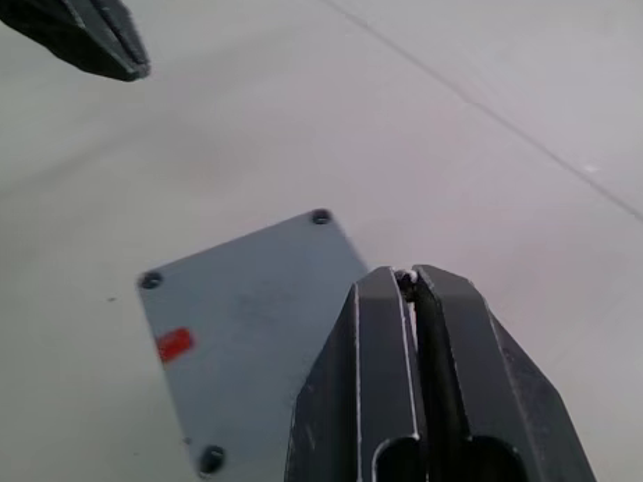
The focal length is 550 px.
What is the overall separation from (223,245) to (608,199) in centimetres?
19.8

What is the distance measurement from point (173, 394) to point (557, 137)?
0.251 m

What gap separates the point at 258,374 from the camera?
15.4 centimetres

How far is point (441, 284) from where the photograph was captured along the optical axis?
0.274 ft

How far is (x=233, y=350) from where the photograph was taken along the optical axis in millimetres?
160

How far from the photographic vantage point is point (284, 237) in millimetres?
184

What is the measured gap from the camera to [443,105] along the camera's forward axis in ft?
1.069

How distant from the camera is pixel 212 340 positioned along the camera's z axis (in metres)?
0.162

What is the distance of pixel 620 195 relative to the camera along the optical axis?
267 millimetres

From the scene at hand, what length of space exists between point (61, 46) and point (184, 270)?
0.076 m

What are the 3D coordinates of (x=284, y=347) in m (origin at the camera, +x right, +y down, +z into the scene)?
(-0.011, 0.031, 0.159)

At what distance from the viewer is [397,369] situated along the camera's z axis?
0.214ft

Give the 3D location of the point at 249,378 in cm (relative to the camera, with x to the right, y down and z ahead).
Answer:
(-2.0, 3.9, 15.4)

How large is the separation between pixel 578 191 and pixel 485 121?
7.2 cm

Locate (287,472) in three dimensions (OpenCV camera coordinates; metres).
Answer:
(-0.004, 0.026, 0.060)

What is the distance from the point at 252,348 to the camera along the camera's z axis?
0.160 meters
